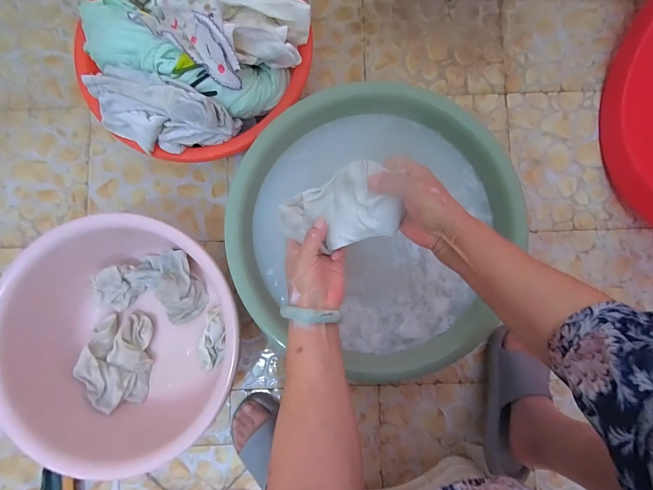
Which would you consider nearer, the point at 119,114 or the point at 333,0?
the point at 119,114

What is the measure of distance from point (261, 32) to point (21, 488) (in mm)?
928

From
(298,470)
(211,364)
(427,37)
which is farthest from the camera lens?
(427,37)

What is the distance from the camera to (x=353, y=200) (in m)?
0.384

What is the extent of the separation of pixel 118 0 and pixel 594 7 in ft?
3.018

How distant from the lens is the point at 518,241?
478 mm

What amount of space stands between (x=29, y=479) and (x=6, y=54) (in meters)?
0.882

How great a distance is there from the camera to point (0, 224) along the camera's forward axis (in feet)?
2.145

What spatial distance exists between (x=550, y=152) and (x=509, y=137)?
87 mm

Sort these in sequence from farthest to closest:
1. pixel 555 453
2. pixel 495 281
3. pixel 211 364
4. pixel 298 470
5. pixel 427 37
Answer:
pixel 427 37, pixel 211 364, pixel 555 453, pixel 495 281, pixel 298 470

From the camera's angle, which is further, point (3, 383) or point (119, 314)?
point (119, 314)

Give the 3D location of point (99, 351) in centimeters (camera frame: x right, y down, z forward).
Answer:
(-43.6, 20.4, 60.1)

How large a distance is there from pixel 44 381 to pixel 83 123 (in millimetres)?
515

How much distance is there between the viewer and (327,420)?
30.2 cm

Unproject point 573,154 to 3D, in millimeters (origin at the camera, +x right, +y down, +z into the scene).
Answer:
(503, -184, 638)

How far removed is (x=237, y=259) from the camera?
49.0cm

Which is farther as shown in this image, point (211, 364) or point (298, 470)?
point (211, 364)

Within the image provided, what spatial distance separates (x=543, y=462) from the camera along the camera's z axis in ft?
1.548

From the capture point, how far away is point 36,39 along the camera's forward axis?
0.688 meters

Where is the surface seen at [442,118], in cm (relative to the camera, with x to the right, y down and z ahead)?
(18.7, -20.3, 50.4)

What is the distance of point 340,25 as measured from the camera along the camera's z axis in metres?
0.684

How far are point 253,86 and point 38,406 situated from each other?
620mm

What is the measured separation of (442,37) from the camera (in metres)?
0.671
